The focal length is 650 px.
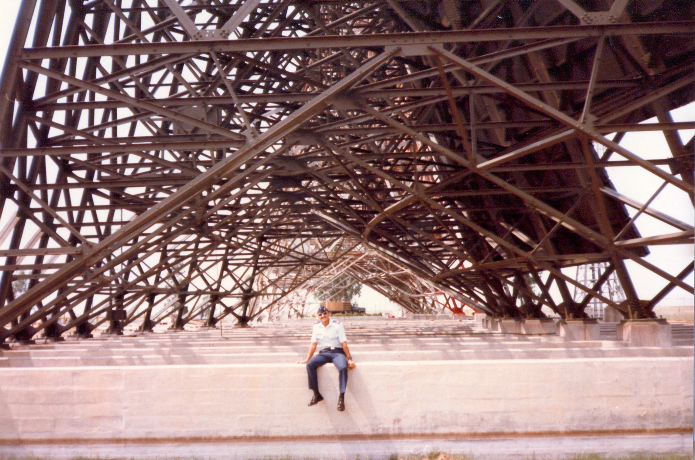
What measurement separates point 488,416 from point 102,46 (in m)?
8.37

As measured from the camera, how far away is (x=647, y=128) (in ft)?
39.7

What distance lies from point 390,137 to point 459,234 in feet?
43.1

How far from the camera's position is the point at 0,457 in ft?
29.1

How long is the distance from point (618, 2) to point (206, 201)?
11513 mm

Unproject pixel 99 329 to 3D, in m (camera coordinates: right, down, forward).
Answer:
(-19.78, 7.93, 51.78)

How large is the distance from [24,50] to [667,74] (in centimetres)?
1197

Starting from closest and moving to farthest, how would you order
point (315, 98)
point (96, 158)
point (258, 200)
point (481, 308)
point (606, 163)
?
1. point (315, 98)
2. point (606, 163)
3. point (96, 158)
4. point (258, 200)
5. point (481, 308)

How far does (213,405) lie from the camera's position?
8.97 metres

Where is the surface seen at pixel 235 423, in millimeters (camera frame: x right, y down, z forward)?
(-1546, 2664, 8938)

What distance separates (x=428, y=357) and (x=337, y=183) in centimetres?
935

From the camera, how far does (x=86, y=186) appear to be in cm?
1652

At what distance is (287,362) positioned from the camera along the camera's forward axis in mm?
12414

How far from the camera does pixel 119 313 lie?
87.8 feet

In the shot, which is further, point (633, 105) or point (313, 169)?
point (313, 169)

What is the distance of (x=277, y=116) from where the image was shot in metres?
20.4

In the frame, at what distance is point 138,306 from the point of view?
91.7 feet

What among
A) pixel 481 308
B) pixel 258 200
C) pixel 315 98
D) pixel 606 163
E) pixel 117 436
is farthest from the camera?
pixel 481 308

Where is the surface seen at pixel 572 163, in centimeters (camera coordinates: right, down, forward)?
(505, -149, 1457)

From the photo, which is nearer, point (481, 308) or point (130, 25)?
point (130, 25)

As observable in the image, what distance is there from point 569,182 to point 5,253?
14.2 m

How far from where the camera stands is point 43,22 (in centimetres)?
1295

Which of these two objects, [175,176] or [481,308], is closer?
[175,176]
